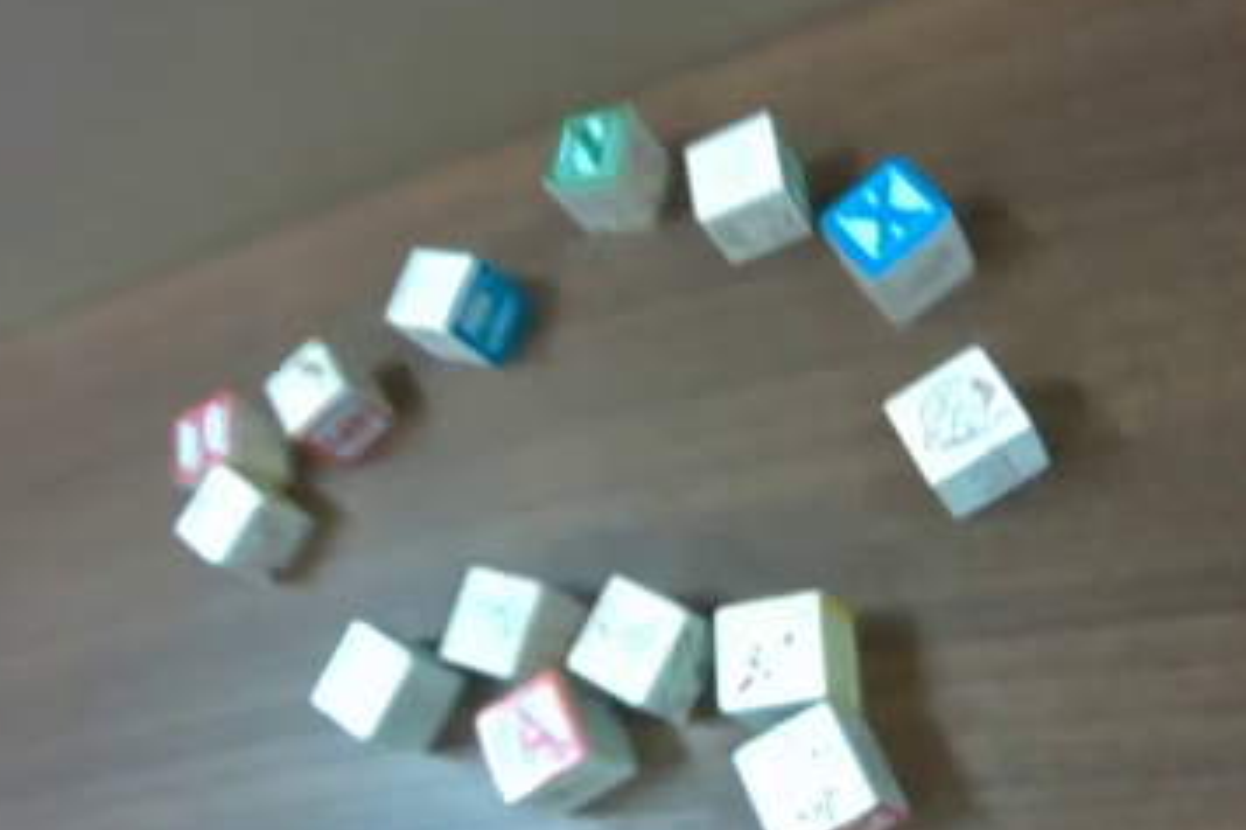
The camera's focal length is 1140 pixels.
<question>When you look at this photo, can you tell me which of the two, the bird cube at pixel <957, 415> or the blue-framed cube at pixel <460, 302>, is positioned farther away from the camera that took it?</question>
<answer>blue-framed cube</answer>
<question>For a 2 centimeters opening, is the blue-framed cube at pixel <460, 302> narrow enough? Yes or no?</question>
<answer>no</answer>
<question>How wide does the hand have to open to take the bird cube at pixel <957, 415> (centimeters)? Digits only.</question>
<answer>3.0</answer>
